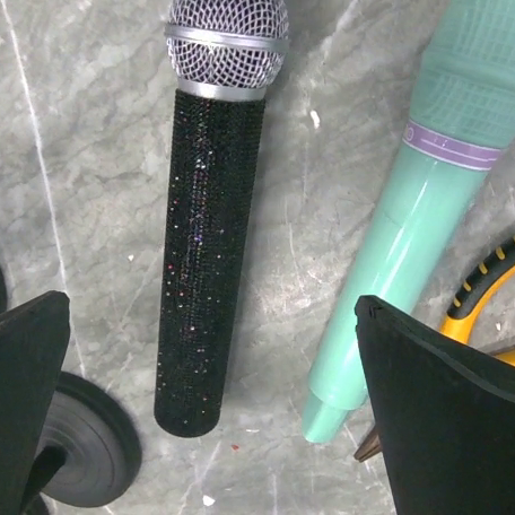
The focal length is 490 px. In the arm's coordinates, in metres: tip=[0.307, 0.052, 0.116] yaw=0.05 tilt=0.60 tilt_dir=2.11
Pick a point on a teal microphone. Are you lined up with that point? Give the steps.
Teal microphone: pixel (494, 52)
Going straight down, the gripper lands at: (285, 207)
Offset right in the picture ≈ 0.078 m
Offset up in the picture ≈ 0.071 m
Picture right, in the arm's axes = (cos(yaw), sin(yaw)) = (cos(0.05), sin(0.05)) = (0.999, 0.050)
Picture up, in the arm's axes = (-sin(yaw), cos(yaw)) = (-0.050, 0.999)
Move = offset right · picture right + offset up · picture up = 0.078 · (0.999, 0.050) + 0.071 · (-0.050, 0.999) = (0.074, 0.075) m
New position = tip + move = (0.307, 0.052) + (0.074, 0.075) = (0.381, 0.127) m
Length of the move = √(0.074² + 0.075²) = 0.105 m
Lined up (within 0.02 m)? 0.105 ≥ 0.02, so no
